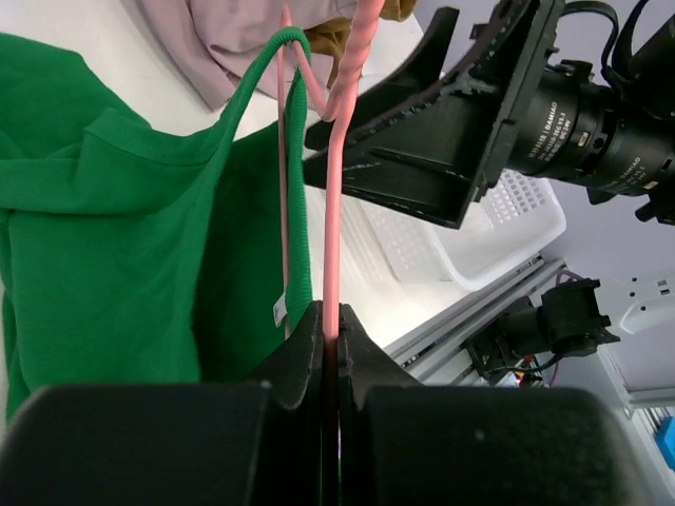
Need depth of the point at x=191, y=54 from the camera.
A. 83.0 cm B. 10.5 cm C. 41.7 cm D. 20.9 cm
C.
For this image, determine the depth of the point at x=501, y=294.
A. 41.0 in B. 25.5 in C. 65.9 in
B.
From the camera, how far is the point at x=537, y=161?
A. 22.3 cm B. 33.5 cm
A.
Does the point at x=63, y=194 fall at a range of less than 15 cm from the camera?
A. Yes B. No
B.
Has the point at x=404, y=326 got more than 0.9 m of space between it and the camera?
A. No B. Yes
A.
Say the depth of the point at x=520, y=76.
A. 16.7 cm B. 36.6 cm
A.
